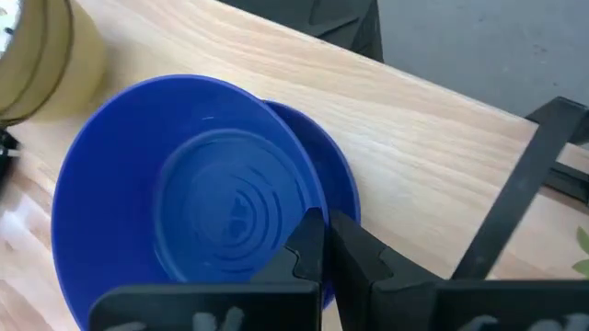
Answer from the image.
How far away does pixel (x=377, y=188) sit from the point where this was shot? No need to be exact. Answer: About 18 cm.
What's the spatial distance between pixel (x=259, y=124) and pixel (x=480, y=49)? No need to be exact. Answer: About 115 cm.
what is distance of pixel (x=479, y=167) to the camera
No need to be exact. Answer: About 16 cm.
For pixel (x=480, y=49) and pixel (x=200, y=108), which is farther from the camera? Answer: Pixel (x=480, y=49).
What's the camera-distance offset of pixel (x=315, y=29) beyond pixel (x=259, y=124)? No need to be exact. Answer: About 56 cm.
